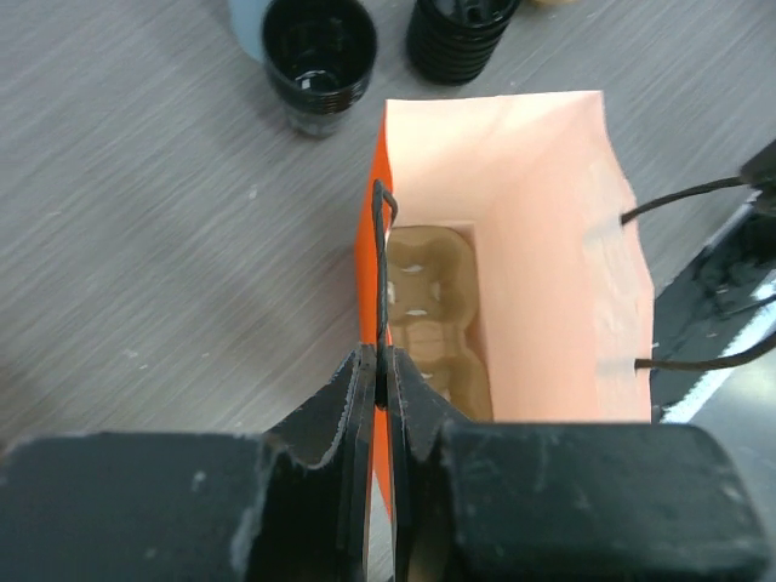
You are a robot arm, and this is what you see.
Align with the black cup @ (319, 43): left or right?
left
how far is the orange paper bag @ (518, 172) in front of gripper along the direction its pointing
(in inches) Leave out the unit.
6.6
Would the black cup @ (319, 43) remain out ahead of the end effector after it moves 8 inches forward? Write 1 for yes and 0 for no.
1
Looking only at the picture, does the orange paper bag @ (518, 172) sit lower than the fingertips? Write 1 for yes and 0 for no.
0
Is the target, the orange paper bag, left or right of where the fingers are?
right
